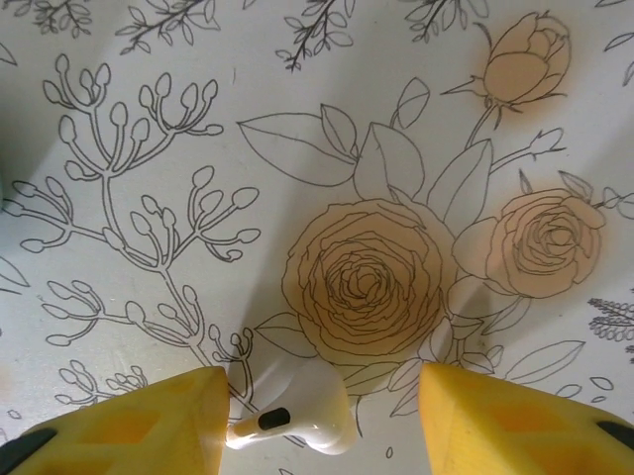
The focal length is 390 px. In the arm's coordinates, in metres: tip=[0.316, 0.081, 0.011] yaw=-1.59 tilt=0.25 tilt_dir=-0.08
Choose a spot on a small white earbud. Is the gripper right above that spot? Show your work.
Small white earbud: at (297, 408)
Going straight down, the gripper lands at: (324, 384)
Offset right in the picture ≈ -0.007 m
Offset up in the picture ≈ -0.002 m
Picture right, in the arm's axes = (cos(yaw), sin(yaw)) = (cos(-1.59), sin(-1.59)) = (-0.019, -1.000)
Picture up, in the arm's axes = (-sin(yaw), cos(yaw)) = (1.000, -0.019)
Move = offset right × picture right + offset up × picture up = -0.007 × (-0.019, -1.000) + (-0.002) × (1.000, -0.019) = (-0.002, 0.007) m
New position = tip + move = (0.316, 0.081) + (-0.002, 0.007) = (0.314, 0.088) m
Length of the move = √((-0.002)² + 0.007²) = 0.007 m
Lined up (within 0.02 m)? 0.007 < 0.02, so yes
